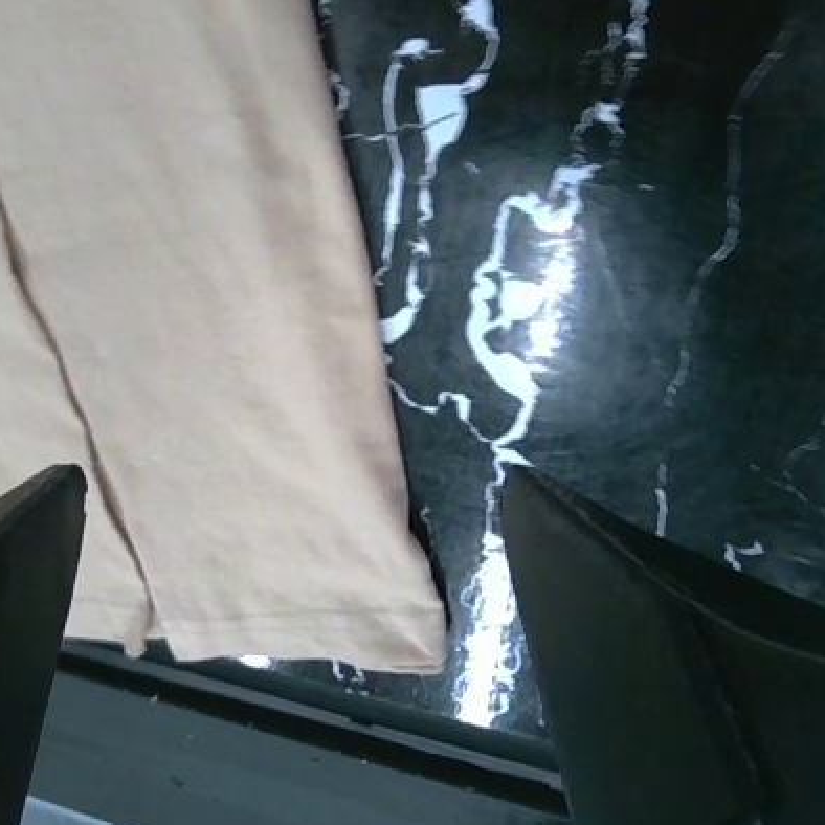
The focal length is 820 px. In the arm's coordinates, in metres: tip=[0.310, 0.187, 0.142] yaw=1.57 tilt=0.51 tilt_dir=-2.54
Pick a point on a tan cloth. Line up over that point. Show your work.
Tan cloth: pixel (47, 68)
Where the gripper would land: (418, 260)
Offset right in the image ≈ -0.121 m
Offset up in the image ≈ 0.057 m
Image right, in the arm's axes = (cos(yaw), sin(yaw)) = (cos(1.57), sin(1.57)) = (0.001, 1.000)
Image up, in the arm's axes = (-sin(yaw), cos(yaw)) = (-1.000, 0.001)
Move = offset right × image right + offset up × image up = -0.121 × (0.001, 1.000) + 0.057 × (-1.000, 0.001) = (-0.057, -0.121) m
New position = tip + move = (0.310, 0.187) + (-0.057, -0.121) = (0.253, 0.066) m
Length of the move = √((-0.057)² + (-0.121)²) = 0.134 m
Lined up before moving (within 0.02 m)? 0.134 ≥ 0.02, so no
